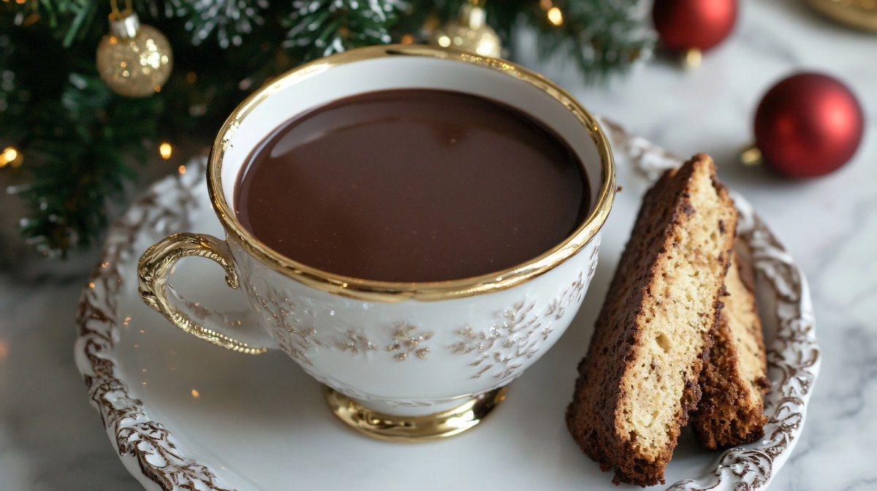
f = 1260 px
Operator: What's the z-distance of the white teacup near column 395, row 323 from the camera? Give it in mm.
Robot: Around 290 millimetres
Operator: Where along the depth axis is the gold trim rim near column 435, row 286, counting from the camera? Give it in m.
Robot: Around 0.283 metres
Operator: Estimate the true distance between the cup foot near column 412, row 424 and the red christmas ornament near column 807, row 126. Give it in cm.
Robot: Around 18.6 centimetres
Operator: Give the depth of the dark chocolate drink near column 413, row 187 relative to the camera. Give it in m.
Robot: Around 0.329 metres
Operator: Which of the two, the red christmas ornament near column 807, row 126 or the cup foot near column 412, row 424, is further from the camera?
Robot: The red christmas ornament
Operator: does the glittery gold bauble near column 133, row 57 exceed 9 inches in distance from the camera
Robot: Yep
